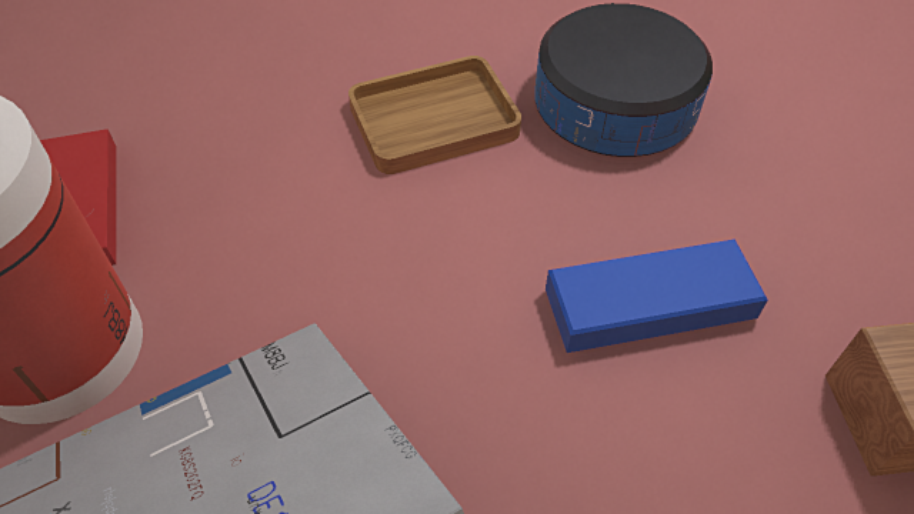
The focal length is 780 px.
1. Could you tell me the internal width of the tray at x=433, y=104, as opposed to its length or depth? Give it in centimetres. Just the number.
5.3
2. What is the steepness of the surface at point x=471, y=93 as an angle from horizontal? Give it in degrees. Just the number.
0
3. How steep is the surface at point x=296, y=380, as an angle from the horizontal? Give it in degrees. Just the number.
30
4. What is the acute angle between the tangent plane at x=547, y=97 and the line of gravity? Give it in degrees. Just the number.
0
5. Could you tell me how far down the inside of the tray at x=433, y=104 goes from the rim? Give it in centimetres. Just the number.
0.8
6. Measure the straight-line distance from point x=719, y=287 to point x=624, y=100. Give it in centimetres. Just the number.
9.9
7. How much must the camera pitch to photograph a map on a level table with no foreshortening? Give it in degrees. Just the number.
38
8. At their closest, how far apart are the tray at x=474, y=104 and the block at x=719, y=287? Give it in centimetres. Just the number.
8.9
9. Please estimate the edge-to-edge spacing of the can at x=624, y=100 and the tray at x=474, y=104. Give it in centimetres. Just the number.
1.2
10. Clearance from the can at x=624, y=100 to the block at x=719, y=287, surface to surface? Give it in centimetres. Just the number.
6.5
